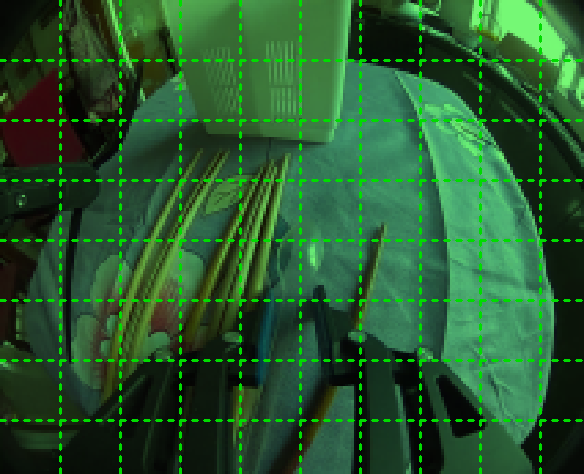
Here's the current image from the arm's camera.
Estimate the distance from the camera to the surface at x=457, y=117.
23.5 centimetres.

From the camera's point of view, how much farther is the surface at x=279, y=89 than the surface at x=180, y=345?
3.3 centimetres.

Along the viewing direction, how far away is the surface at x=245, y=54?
12.0 centimetres.

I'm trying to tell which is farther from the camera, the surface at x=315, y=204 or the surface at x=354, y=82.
The surface at x=354, y=82.

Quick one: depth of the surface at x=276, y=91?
14.9 centimetres.

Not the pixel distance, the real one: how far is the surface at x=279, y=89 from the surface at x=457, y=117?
29.0 centimetres.

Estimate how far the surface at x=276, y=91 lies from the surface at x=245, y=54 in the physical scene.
4.1 centimetres.

